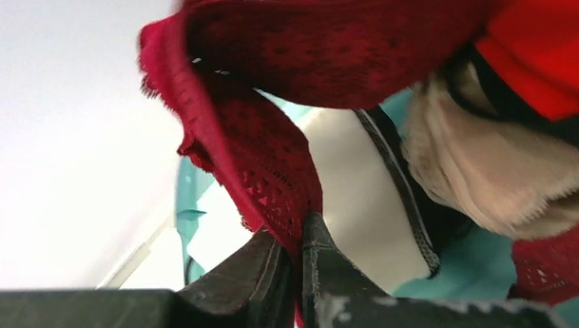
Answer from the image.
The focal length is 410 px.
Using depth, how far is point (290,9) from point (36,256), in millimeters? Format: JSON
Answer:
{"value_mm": 499}
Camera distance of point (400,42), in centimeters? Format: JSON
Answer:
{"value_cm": 12.7}
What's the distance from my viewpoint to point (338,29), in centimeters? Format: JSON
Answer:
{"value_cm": 11.4}
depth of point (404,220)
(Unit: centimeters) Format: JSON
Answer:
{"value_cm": 20.3}
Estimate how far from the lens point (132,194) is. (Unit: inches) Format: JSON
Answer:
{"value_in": 17.9}
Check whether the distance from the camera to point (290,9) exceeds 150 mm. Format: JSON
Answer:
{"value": false}
